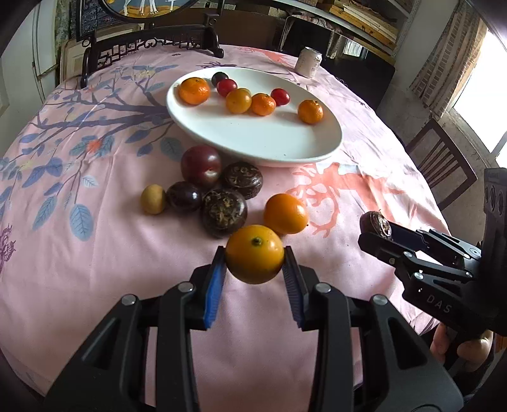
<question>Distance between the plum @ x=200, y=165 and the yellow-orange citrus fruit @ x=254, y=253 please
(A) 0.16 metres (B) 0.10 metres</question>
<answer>(B) 0.10 metres</answer>
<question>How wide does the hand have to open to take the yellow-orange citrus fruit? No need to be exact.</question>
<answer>0.03 metres</answer>
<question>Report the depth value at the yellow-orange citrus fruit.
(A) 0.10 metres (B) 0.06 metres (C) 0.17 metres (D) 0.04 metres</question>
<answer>(A) 0.10 metres</answer>
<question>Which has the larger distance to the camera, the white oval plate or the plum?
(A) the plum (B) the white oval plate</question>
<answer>(B) the white oval plate</answer>
